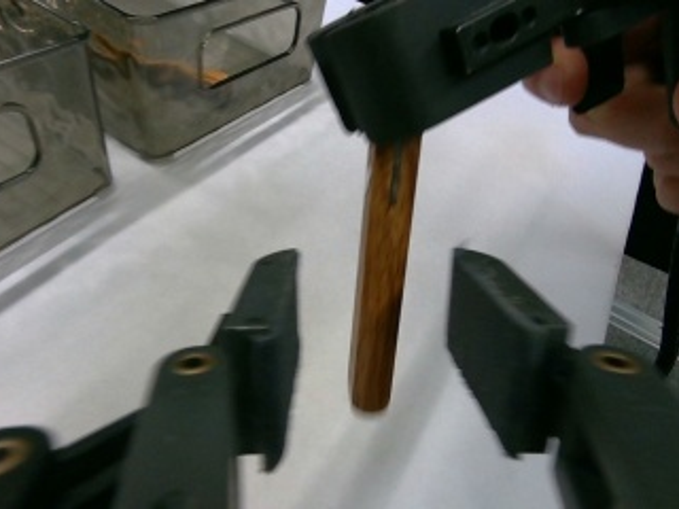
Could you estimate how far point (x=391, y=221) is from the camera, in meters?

0.087 m or so.

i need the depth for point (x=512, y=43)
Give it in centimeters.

About 8.8 cm.

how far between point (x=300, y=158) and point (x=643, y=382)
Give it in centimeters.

They're about 23.4 cm apart.

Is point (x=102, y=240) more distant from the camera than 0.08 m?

Yep.

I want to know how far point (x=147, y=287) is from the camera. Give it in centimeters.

Maybe 19.6 cm.

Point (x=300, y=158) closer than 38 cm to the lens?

Yep.

